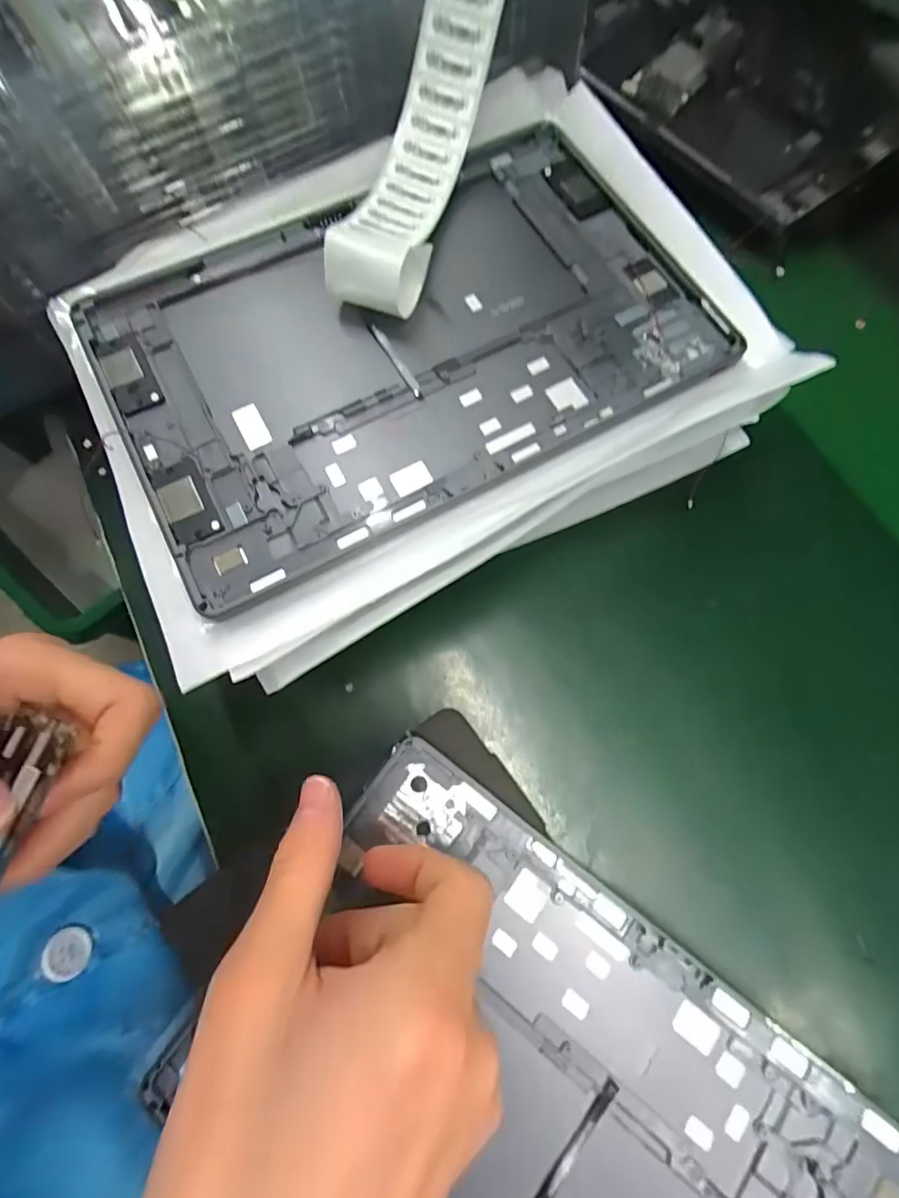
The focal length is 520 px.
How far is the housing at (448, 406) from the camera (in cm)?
23.6
